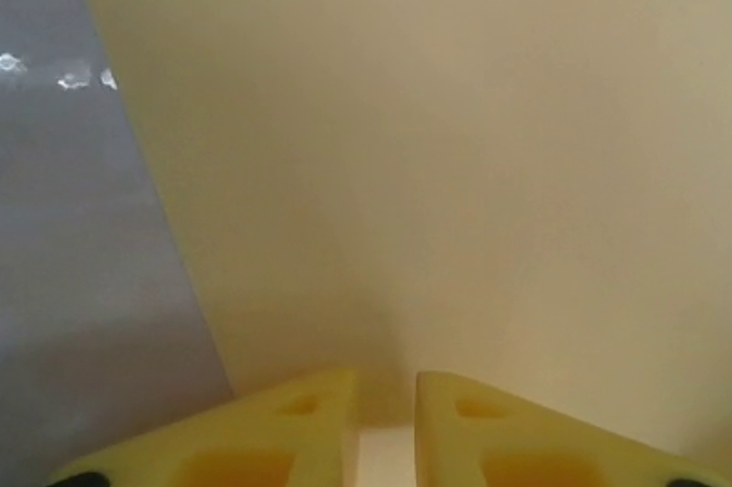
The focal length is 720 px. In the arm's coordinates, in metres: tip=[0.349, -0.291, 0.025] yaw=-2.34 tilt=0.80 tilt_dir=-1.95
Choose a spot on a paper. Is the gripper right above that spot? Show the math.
Paper: at (459, 70)
Where the gripper would land: (384, 399)
Gap right in the picture ≈ 0.007 m
Gap up in the picture ≈ 0.043 m
Picture right, in the arm's axes = (cos(yaw), sin(yaw)) = (cos(-2.34), sin(-2.34)) = (-0.696, -0.718)
Picture up, in the arm's axes = (-sin(yaw), cos(yaw)) = (0.718, -0.696)
Move = gap right · picture right + gap up · picture up = 0.007 · (-0.696, -0.718) + 0.043 · (0.718, -0.696) = (0.026, -0.035) m
Target = tip + move = (0.349, -0.291) + (0.026, -0.035) = (0.375, -0.326) m
Distance to move = √(0.026² + (-0.035)²) = 0.044 m
Lined up (within 0.02 m)? 0.044 ≥ 0.02, so no
